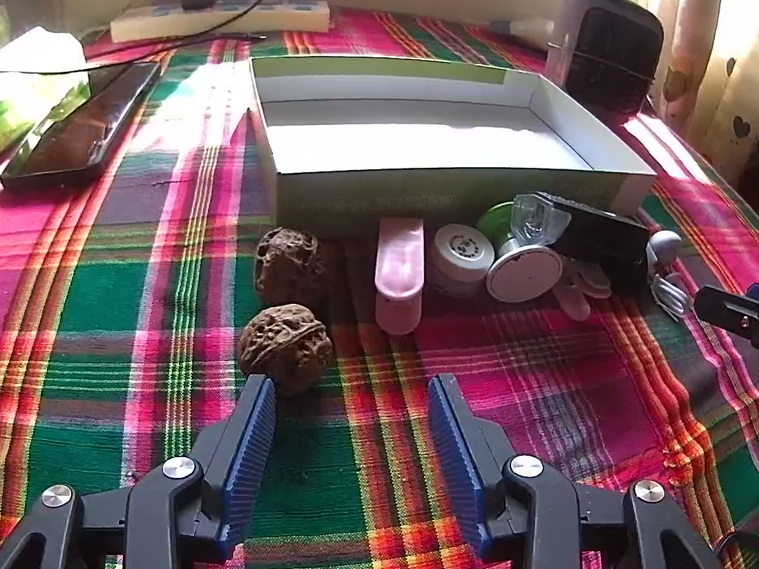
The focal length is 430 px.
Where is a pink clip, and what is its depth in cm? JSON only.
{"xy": [400, 271], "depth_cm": 15.5}
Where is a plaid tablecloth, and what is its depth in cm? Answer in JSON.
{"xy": [110, 305], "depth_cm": 15.5}
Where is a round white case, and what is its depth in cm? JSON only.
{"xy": [463, 250], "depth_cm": 17.2}
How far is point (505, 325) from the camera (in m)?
0.17
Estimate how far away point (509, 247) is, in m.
0.17
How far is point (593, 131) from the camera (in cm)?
26.7
